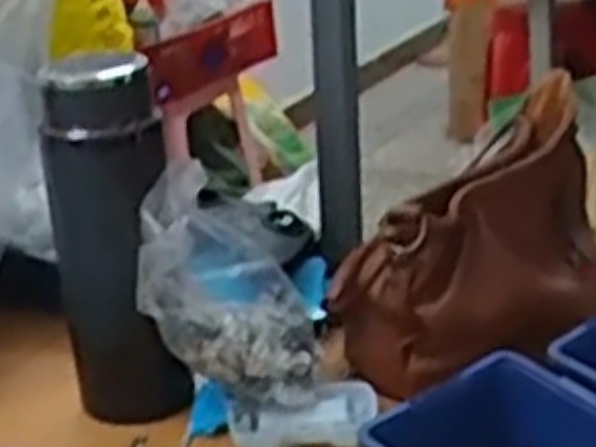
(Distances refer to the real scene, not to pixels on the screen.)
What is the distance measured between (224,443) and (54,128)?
0.683 feet

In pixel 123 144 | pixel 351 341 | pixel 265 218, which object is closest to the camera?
pixel 123 144

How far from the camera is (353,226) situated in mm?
925

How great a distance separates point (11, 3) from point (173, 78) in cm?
151.7

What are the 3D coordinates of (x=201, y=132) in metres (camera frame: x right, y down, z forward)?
(-0.188, -0.178, 2.446)

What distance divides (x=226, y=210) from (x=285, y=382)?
0.633 ft

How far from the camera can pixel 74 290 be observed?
2.515 feet

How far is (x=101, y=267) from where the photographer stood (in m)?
0.756

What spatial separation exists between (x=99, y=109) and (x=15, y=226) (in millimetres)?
238

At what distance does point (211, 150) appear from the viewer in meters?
2.486

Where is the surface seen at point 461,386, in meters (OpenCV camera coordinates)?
(0.090, 0.090, 0.685)

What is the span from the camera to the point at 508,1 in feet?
7.490

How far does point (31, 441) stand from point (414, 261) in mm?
254

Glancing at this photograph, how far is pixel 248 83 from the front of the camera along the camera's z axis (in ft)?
8.785

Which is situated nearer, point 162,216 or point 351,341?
point 162,216

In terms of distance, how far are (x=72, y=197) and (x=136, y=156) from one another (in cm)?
4.8

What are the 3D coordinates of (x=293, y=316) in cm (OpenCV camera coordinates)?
(-0.3, 5.8, 78.0)

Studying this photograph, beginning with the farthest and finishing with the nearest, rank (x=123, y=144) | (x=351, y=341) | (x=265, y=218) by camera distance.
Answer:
(x=265, y=218), (x=351, y=341), (x=123, y=144)

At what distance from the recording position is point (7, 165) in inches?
35.73

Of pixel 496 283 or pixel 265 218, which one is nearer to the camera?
pixel 496 283

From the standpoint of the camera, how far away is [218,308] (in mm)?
748

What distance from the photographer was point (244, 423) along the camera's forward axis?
73.7 centimetres
